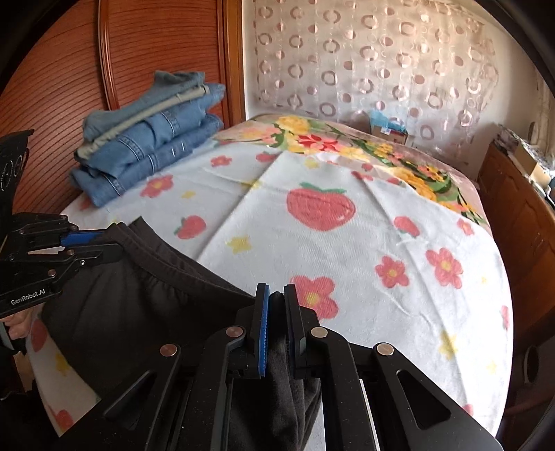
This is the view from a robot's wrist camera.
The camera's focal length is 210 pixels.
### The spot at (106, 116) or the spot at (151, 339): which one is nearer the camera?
The spot at (151, 339).

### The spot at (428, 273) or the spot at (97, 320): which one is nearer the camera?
The spot at (97, 320).

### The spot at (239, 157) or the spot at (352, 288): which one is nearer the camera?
The spot at (352, 288).

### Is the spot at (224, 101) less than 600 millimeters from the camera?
No.

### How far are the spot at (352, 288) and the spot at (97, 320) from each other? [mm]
Roughly 243 millimeters.

